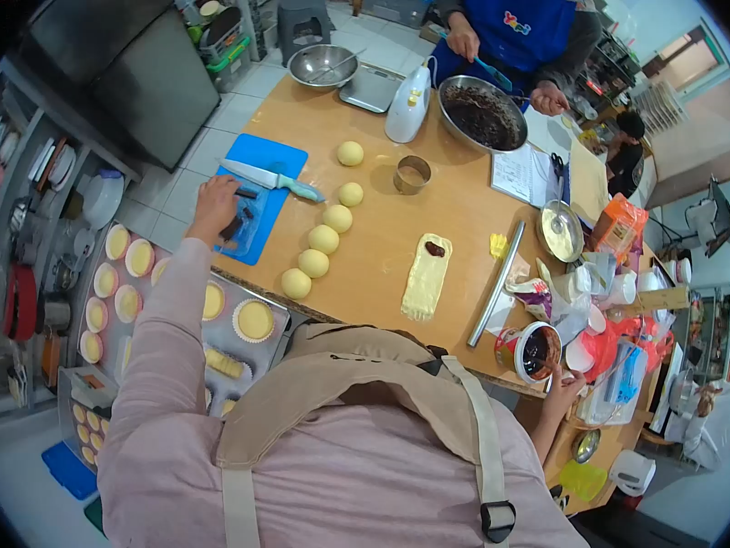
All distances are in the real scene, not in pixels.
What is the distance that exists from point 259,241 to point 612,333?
90.9cm

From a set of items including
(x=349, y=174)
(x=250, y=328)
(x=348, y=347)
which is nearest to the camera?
(x=348, y=347)

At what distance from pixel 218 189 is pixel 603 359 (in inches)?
39.41

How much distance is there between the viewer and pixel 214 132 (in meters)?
1.32

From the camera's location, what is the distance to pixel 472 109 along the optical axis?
2.234 ft

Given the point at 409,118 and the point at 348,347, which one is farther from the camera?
the point at 409,118

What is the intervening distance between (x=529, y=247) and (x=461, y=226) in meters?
0.21

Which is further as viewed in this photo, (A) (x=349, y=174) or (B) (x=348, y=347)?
(A) (x=349, y=174)

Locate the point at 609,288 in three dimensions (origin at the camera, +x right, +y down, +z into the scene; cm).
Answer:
(63.7, 3.0, 52.4)

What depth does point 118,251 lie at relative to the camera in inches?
20.44

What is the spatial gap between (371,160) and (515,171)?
413 mm

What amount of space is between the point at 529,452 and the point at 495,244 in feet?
1.76

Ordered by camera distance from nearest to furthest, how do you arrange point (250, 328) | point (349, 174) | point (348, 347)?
1. point (348, 347)
2. point (250, 328)
3. point (349, 174)

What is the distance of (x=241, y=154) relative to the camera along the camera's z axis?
0.60 meters

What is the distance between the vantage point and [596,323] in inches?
21.79

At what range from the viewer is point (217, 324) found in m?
0.58

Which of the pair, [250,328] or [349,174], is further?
[349,174]

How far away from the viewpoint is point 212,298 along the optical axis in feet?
1.79

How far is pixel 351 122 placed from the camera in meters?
0.66

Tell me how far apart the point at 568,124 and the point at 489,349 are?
229.5 cm

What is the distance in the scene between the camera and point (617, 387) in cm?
54.6

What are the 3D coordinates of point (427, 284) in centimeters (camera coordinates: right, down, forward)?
(13.8, 2.2, 61.4)

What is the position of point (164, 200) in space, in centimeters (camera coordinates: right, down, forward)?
(-111.1, -42.0, 123.1)
